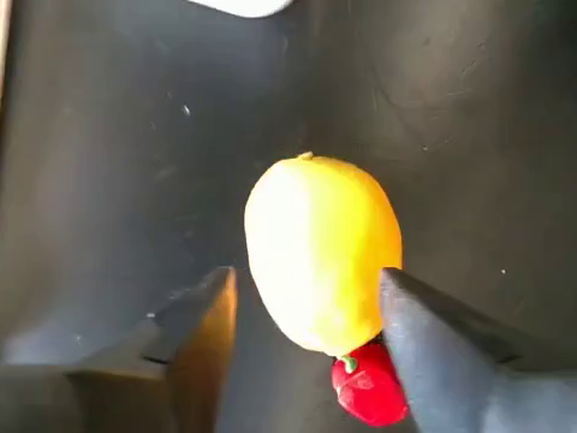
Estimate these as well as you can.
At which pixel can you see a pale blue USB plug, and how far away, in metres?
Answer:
This photo doesn't show any pale blue USB plug.
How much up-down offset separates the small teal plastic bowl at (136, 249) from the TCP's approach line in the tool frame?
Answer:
I can't answer that: there isn't a small teal plastic bowl in the photo.
